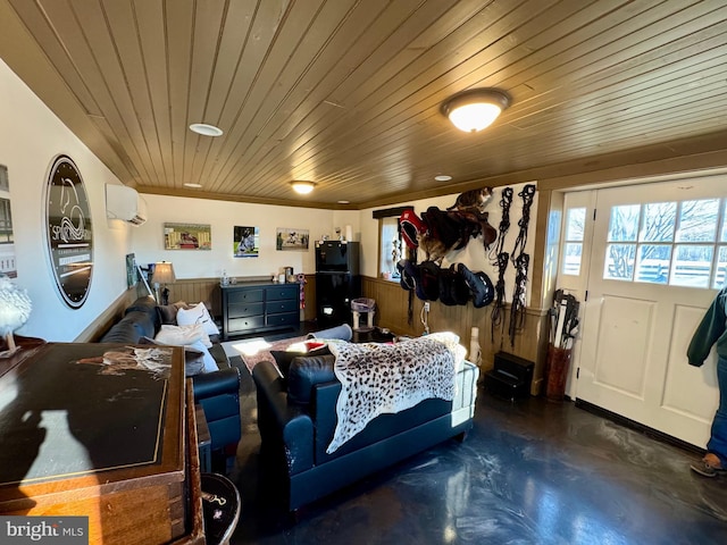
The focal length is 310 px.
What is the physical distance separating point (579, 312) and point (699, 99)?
6.51 feet

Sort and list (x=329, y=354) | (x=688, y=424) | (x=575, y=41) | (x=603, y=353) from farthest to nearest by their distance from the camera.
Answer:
(x=603, y=353), (x=688, y=424), (x=329, y=354), (x=575, y=41)

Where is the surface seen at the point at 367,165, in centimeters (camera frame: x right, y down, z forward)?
(4, -102, 296)

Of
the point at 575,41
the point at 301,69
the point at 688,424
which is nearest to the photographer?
the point at 575,41

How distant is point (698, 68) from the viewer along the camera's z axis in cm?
129

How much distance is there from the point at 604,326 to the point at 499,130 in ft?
6.99

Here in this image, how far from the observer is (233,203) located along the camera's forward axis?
16.5 ft

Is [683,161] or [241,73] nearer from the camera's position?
[241,73]

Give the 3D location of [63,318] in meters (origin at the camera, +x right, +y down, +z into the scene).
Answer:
(-1.72, 0.26, 1.79)

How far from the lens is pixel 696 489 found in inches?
78.7

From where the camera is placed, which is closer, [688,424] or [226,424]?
[226,424]

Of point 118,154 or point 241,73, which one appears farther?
point 118,154

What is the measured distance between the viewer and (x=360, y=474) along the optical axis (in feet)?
6.22

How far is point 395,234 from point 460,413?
3.19 meters

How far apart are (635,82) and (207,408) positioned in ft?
9.23

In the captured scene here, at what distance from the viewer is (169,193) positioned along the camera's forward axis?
4570 millimetres

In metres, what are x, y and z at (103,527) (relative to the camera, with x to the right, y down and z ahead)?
(-0.47, 0.46, 0.56)

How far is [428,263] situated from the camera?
3887 mm

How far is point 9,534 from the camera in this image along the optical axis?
511 mm

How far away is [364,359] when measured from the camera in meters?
1.84

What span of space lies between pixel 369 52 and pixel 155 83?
1040 millimetres

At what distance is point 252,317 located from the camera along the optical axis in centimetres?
493

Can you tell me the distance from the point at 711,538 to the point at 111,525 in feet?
8.99
